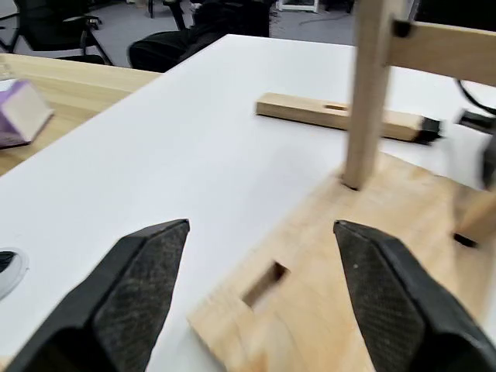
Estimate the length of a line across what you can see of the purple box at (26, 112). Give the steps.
Physical size ≈ 9.5 cm
Opposite edges: (26, 81), (26, 144)
Apparent size = 144 − 81 = 63 px
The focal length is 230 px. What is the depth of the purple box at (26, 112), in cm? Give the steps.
Depth = focal length × physical size / apparent size = 230 × 9.5 / 63 = 34.7 cm
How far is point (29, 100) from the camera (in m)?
0.345
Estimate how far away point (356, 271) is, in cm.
8.0
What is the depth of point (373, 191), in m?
0.209
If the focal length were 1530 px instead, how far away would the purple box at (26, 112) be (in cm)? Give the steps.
Depth = focal length × physical size / apparent size = 1530 × 9.5 / 63 = 230.7 cm
